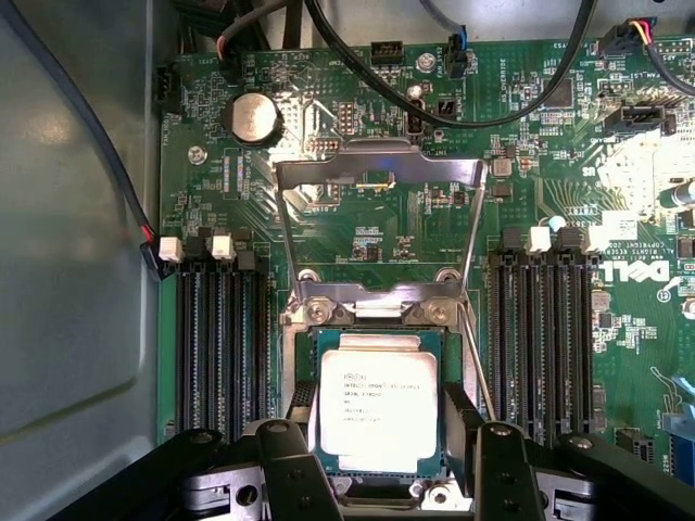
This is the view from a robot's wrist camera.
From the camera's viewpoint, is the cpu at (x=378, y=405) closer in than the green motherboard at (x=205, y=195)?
Yes
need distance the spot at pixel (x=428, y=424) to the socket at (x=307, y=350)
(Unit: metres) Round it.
Roughly 0.05 metres in a straight line.
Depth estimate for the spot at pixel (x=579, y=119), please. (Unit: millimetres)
Around 169 millimetres.
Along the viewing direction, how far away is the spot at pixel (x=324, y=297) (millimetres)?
Looks like 165 millimetres.
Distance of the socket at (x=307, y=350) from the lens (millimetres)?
Somewhere near 171 millimetres.
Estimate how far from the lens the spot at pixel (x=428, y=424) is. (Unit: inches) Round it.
6 inches, roughly.
